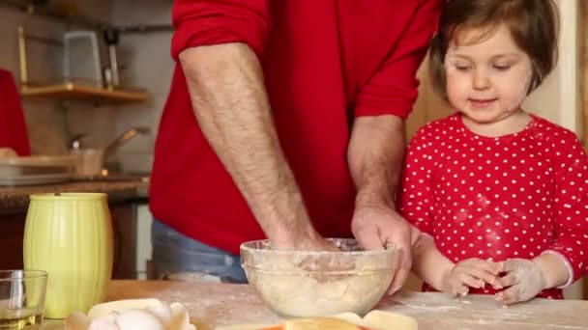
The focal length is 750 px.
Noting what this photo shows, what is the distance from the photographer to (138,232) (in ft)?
7.97

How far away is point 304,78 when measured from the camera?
4.22ft

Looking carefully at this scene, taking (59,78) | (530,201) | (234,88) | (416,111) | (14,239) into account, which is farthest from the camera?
(59,78)

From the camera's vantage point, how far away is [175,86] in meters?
1.38

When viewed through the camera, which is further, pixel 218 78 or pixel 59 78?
pixel 59 78

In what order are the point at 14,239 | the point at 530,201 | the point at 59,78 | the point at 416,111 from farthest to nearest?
1. the point at 59,78
2. the point at 416,111
3. the point at 14,239
4. the point at 530,201

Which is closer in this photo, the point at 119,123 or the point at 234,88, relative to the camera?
the point at 234,88

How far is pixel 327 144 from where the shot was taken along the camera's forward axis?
4.33 ft

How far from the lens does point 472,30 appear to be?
1.30 m

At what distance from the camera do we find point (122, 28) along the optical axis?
3143 millimetres

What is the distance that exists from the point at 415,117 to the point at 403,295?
1.39m

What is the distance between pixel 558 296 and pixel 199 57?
2.40 ft

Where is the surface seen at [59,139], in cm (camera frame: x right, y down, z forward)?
(-88, -10, 282)

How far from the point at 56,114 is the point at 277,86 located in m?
1.78

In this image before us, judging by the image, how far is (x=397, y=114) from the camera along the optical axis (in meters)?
1.38

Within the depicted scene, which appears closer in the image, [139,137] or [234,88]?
[234,88]

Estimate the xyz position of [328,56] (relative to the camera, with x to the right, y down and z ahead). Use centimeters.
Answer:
(6, -19, 129)

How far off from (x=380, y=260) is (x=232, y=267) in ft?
1.71

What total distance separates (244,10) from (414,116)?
4.43ft

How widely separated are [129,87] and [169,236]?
1.82 metres

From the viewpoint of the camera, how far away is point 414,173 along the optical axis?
1.37 metres

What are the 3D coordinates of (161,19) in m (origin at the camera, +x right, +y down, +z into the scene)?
(-0.54, -0.60, 3.08)

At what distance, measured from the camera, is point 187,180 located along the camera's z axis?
53.3 inches
